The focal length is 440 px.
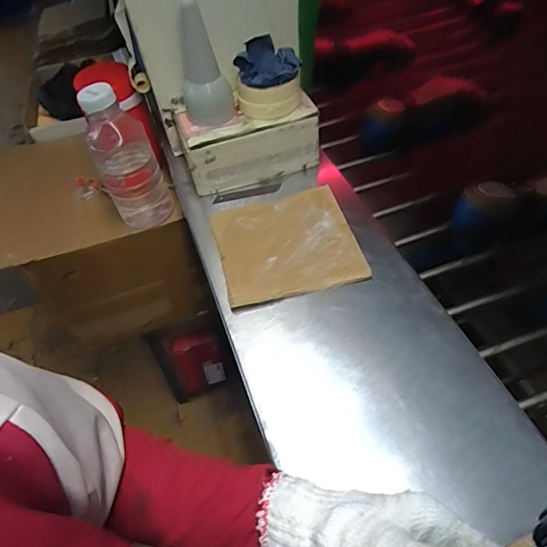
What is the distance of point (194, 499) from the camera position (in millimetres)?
303

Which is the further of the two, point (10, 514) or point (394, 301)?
point (394, 301)

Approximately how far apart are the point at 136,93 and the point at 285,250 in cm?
38.0

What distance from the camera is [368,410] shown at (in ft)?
1.397

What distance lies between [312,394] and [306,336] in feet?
0.226

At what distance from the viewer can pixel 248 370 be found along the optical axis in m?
0.469

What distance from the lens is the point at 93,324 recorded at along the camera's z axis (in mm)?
898

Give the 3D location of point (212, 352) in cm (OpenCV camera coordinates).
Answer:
(-15.6, 20.2, 112.5)

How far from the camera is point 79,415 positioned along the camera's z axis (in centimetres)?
27.7

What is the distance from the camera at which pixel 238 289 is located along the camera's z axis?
1.725 feet

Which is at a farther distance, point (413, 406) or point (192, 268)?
point (192, 268)

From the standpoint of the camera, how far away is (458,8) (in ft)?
3.545

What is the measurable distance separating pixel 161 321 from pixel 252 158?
1.563ft

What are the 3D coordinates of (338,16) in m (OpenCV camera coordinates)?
(0.137, -0.544, 0.926)

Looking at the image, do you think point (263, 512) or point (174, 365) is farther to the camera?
point (174, 365)

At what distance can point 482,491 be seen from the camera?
0.372 m

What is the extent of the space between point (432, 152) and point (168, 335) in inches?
26.68

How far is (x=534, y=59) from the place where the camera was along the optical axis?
92.2 centimetres

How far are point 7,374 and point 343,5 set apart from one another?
96.4cm

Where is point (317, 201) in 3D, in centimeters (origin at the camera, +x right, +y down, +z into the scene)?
(6.1, -10.0, 61.2)

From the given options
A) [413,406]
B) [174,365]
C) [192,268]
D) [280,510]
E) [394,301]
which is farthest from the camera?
[174,365]

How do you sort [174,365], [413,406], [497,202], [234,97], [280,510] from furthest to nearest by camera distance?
1. [174,365]
2. [234,97]
3. [497,202]
4. [413,406]
5. [280,510]

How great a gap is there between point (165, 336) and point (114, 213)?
32.5 cm
